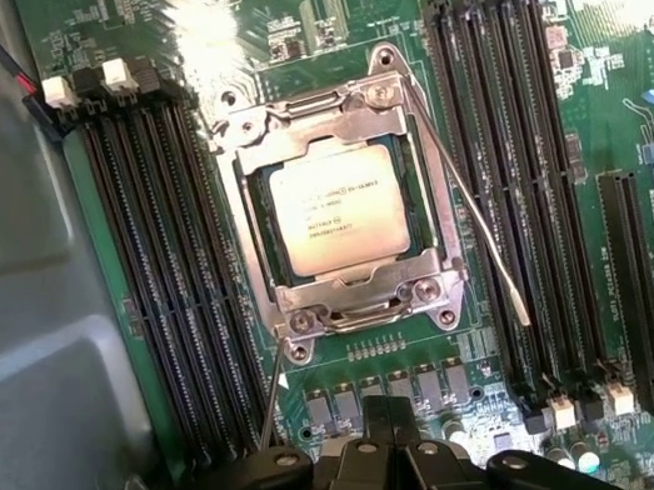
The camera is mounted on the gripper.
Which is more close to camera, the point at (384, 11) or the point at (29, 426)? the point at (29, 426)
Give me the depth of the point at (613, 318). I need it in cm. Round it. 17 centimetres
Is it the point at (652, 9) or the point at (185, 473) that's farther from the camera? the point at (185, 473)
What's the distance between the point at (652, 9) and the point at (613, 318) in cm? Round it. 11 centimetres
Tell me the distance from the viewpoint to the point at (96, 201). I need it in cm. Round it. 18 centimetres
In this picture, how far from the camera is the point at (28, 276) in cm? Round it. 15 centimetres
